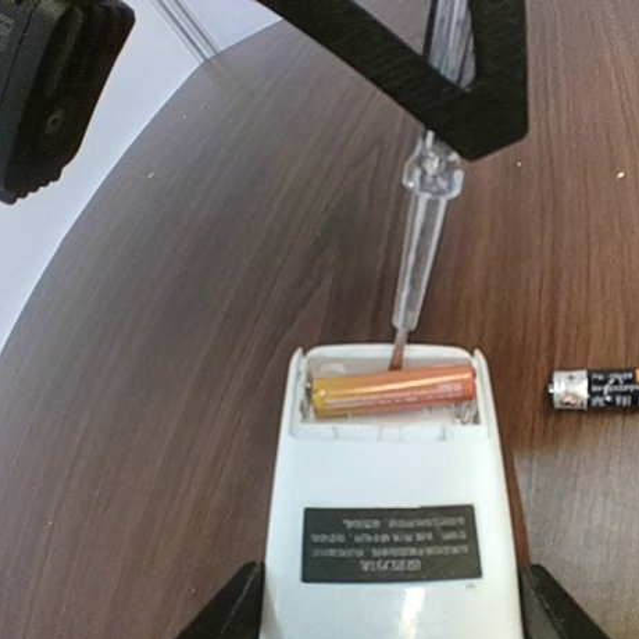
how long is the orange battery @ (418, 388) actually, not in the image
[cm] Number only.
4.2
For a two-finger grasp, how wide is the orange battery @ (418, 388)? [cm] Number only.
1.0
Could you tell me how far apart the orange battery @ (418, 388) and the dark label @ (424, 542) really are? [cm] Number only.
4.2
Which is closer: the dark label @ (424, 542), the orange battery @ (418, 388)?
dark label
